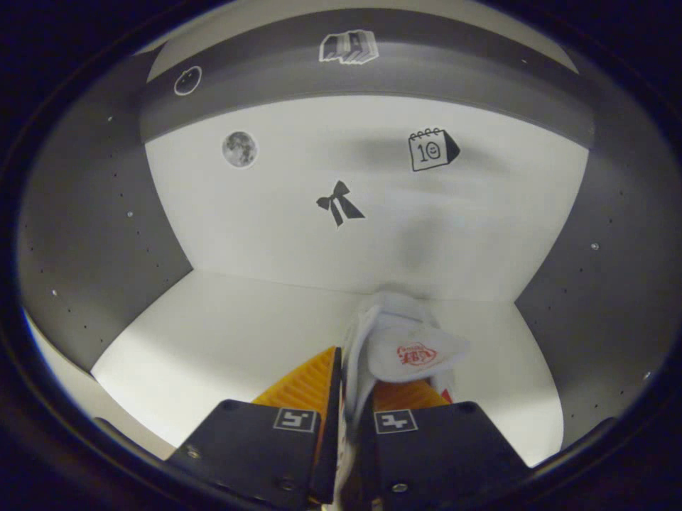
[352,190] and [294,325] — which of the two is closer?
[352,190]

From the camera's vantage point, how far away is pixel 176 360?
0.535 feet

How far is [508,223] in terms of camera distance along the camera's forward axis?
0.563 feet

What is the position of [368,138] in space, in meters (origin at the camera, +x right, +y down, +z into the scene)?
(0.020, -0.102, 0.153)

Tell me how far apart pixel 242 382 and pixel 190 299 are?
16.2cm

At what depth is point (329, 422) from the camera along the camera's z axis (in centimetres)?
6.6

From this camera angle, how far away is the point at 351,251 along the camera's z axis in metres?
0.231

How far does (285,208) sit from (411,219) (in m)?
0.117

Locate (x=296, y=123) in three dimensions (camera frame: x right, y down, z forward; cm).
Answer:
(-3.7, -12.0, 15.1)

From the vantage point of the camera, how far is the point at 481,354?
0.585 ft

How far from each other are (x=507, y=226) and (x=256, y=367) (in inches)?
11.06

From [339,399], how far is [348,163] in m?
0.181

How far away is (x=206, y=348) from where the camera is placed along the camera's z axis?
0.186 m

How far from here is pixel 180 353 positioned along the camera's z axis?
172 millimetres

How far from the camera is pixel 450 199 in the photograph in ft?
0.567
